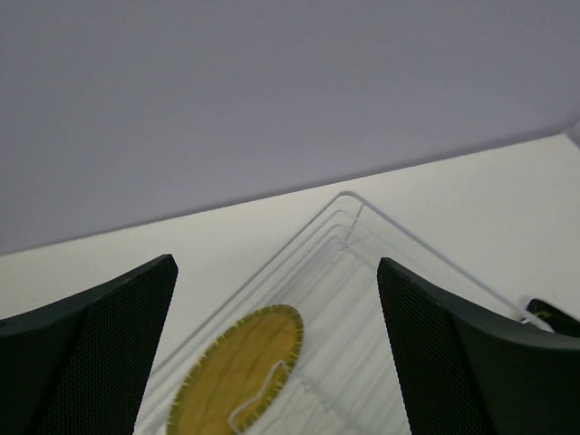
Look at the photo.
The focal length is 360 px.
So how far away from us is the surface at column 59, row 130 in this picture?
38.7 cm
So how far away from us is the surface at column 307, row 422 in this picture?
43.1 cm
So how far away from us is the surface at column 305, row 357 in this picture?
47.2 cm
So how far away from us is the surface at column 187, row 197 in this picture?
54.6 cm
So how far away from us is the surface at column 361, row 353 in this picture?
48.0 cm
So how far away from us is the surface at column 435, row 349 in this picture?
8.9 cm
